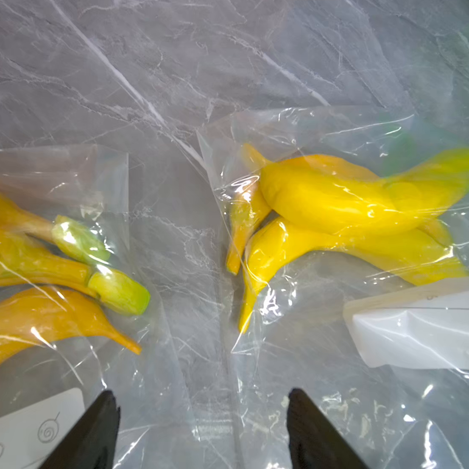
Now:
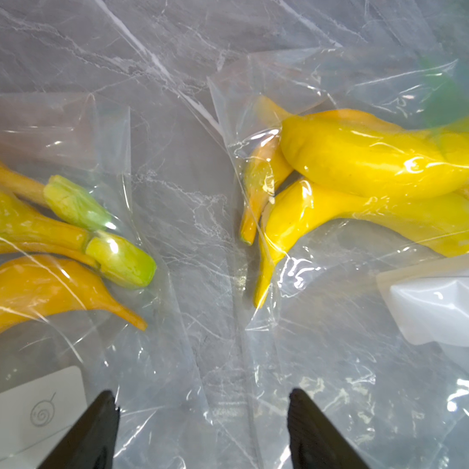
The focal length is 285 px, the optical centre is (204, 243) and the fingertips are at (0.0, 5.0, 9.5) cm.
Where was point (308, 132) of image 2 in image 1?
[283, 179]
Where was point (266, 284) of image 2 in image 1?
[249, 311]
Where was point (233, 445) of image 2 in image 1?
[220, 461]
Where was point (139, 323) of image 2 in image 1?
[134, 348]
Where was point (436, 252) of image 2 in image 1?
[404, 280]
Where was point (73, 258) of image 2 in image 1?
[77, 289]
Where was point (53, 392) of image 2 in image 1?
[57, 412]
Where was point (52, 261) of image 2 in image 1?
[58, 292]
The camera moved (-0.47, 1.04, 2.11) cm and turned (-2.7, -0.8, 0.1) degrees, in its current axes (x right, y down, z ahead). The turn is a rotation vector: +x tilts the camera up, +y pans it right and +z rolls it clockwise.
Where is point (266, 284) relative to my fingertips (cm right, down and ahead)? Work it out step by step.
Same point in image 1: (249, 311)
Lens distortion: small
Without the rotation = (249, 311) rotated by (2.7, 0.8, -0.1) degrees = (253, 297)
Shift in x = 253 − 266 = -13 px
Pixels from centre = 253 − 204 = 49 px
Depth = (focal length × move right − pixels from centre × move ahead) / shift = (285 × (-0.47) − 49 × 2.11) / (-13) = (-133.95 − 103.39) / (-13) = -237.34 / (-13) = 18.3 cm
Right of the camera = (x − centre x) × depth / focal length = (266 − 204) × 18.3 / 285 = 4.0 cm
Down from the camera = (y − centre y) × depth / focal length = (284 − 243) × 18.3 / 285 = 2.6 cm
Offset = (right, down, depth) − fingertips = (4.0, 2.6, 18.3) − (0.0, 5.0, 9.5) = (4.0, -2.4, 8.8) cm
Is that point where the fingertips would close? no
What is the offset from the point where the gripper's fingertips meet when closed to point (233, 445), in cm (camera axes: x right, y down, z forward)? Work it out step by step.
Same point in image 1: (220, 461)
Lens distortion: small
Without the rotation = (220, 461) rotated by (2.7, 0.8, -0.1) degrees = (224, 441)
Shift in x = 224 − 233 = -9 px, too small to triangulate
Depth by eye ≈ 17.0 cm
Right of the camera ≈ 1.7 cm
Down from the camera ≈ 11.3 cm
Offset = (right, down, depth) − fingertips = (1.7, 11.3, 17.0) − (0.0, 5.0, 9.5) = (1.7, 6.3, 7.5) cm
Is that point where the fingertips would close? no
